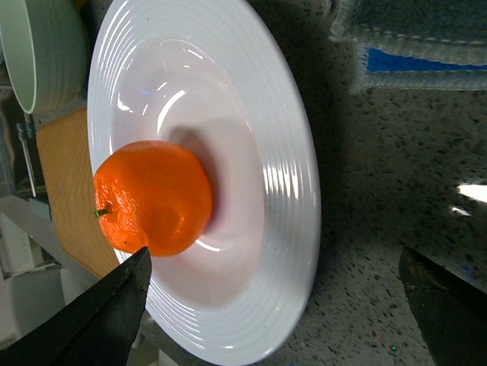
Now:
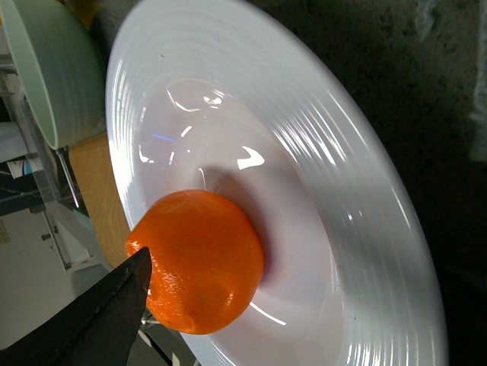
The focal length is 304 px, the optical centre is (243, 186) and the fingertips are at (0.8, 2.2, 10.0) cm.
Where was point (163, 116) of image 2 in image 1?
[144, 69]
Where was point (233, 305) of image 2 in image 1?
[183, 229]
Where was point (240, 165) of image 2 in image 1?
[203, 121]
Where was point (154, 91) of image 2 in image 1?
[140, 46]
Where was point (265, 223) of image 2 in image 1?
[217, 173]
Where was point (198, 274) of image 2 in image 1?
[156, 193]
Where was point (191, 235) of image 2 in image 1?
[154, 164]
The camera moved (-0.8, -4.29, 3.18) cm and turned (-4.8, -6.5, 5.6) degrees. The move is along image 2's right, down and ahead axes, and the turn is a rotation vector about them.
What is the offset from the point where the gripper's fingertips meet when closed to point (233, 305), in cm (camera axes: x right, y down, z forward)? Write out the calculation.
Same point in image 1: (183, 229)
Lens distortion: small
With the camera's turn undone = (183, 229) rotated by (4.8, 6.5, -5.6) degrees = (222, 207)
Shift in y = 207 − 305 = -98 px
Pixels from centre = 207 − 186 = 21 px
Depth = (focal length × move down − pixels from centre × move ahead) ÷ shift = (304 × (-4.29) − 21 × 3.18) ÷ (-98) = (-1304.16 − 66.78) ÷ (-98) = -1370.94 ÷ (-98) = 14.0 cm
Right of the camera = (x − centre x) × depth ÷ focal length = (233 − 243) × 14.0 ÷ 304 = -0.5 cm
Down from the camera = (y − centre y) × depth ÷ focal length = (305 − 186) × 14.0 ÷ 304 = 5.5 cm
Offset = (right, down, depth) − fingertips = (-0.5, 5.5, 14.0) − (0.8, 2.2, 10.0) = (-1.3, 3.3, 4.0) cm
Between the fingers? no
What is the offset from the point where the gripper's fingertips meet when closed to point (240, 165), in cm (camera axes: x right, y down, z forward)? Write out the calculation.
Same point in image 1: (203, 121)
Lens distortion: small
With the camera's turn undone = (203, 121) rotated by (4.8, 6.5, -5.6) degrees = (230, 97)
Shift in y = 97 − 165 = -68 px
Pixels from centre = 97 − 186 = -89 px
Depth = (focal length × move down − pixels from centre × move ahead) ÷ shift = (304 × (-4.29) − (-89) × 3.18) ÷ (-68) = (-1304.16 − (-283.02)) ÷ (-68) = -1021.14 ÷ (-68) = 15.0 cm
Right of the camera = (x − centre x) × depth ÷ focal length = (240 − 243) × 15.0 ÷ 304 = -0.1 cm
Down from the camera = (y − centre y) × depth ÷ focal length = (165 − 186) × 15.0 ÷ 304 = -1.0 cm
Offset = (right, down, depth) − fingertips = (-0.1, -1.0, 15.0) − (0.8, 2.2, 10.0) = (-0.9, -3.2, 5.0) cm
Between the fingers? no
